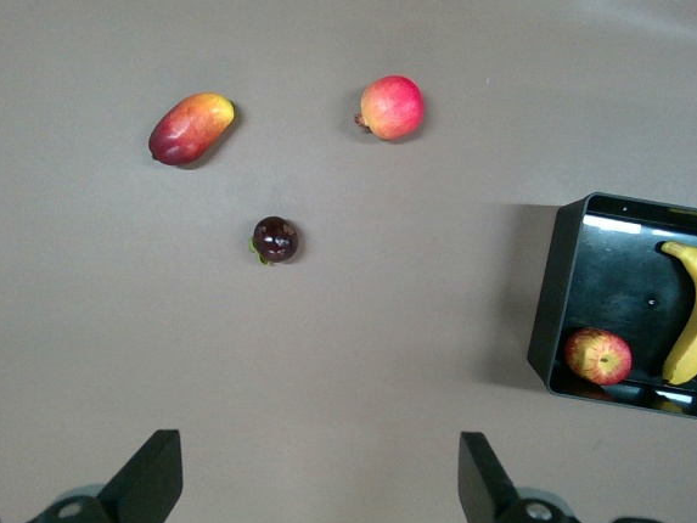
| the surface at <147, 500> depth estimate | 12cm |
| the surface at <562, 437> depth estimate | 66cm |
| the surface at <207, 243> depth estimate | 66cm |
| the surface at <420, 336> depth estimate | 66cm |
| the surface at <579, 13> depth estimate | 62cm |
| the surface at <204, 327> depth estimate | 67cm |
